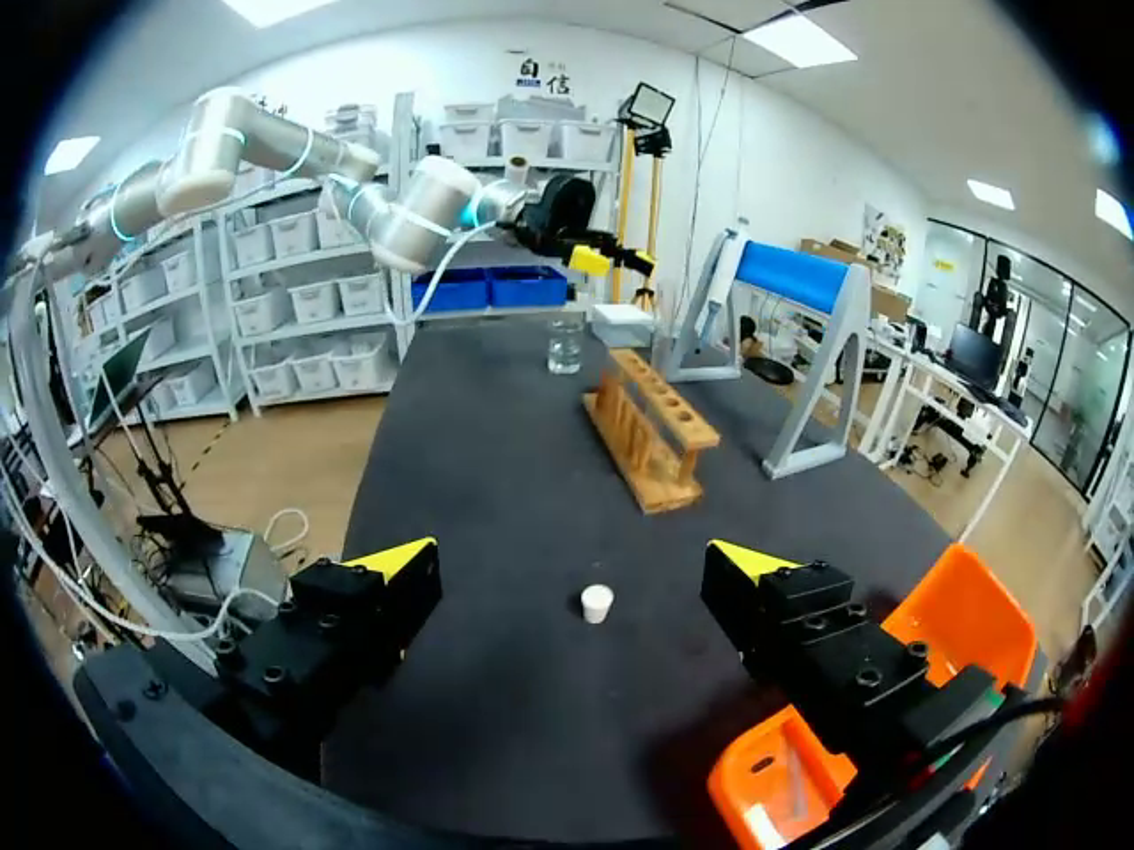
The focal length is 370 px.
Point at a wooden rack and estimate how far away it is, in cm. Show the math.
Pixel: (656, 470)
Endpoints: (617, 461), (681, 397)
Span in pixels = sqrt((681 - 617)^2 + (461 - 397)^2) = 91 px
Actual span: about 10.2 cm
Distance = focal length * actual span / span in pixels = 370 * 10.2 / 91 = 41.5 cm
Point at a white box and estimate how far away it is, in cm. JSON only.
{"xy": [312, 300], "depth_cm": 166.2}
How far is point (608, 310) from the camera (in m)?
0.815
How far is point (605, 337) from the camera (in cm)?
80.0
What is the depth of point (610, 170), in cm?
173.2
